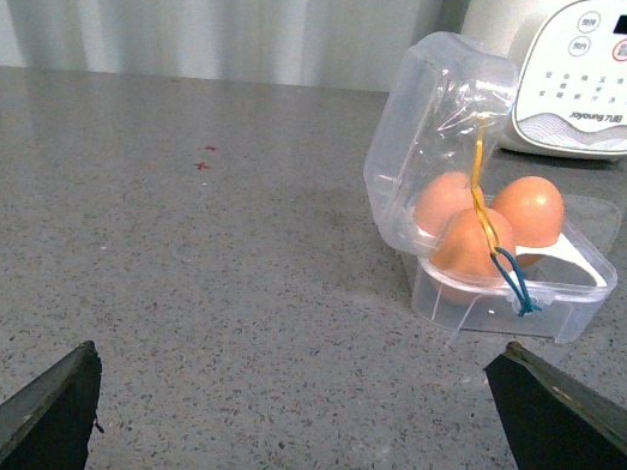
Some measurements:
The smooth brown egg at pixel (446, 197) — depth?
Answer: That's 10.4 in.
Estimate the left/right move needed to align the gripper with the smooth brown egg at pixel (446, 197).
Answer: Roughly 3.9 in to the right.
